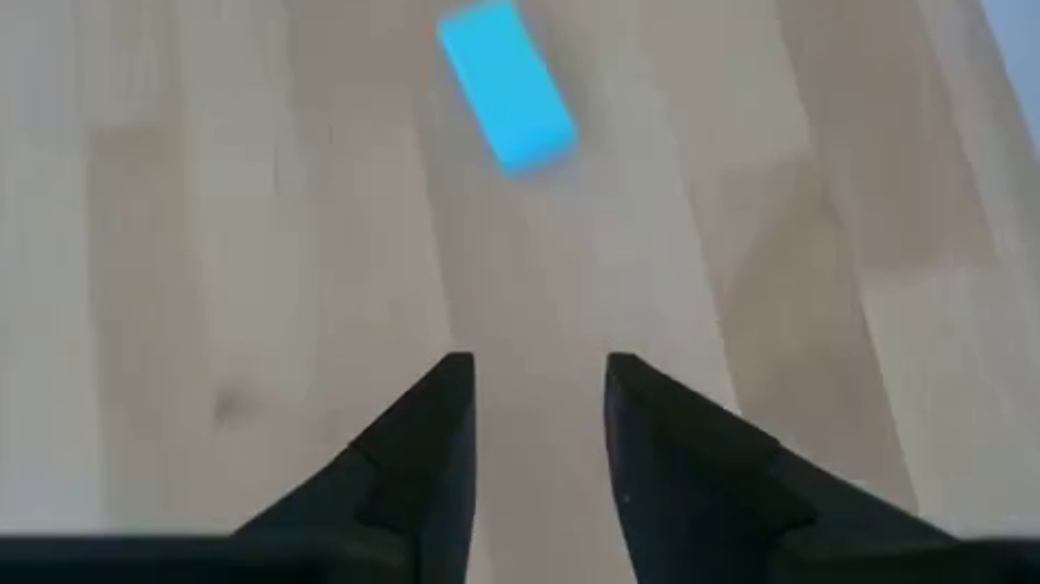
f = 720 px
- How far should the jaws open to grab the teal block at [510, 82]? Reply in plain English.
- roughly 32 millimetres
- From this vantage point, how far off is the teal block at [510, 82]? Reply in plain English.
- Estimated at 256 millimetres.
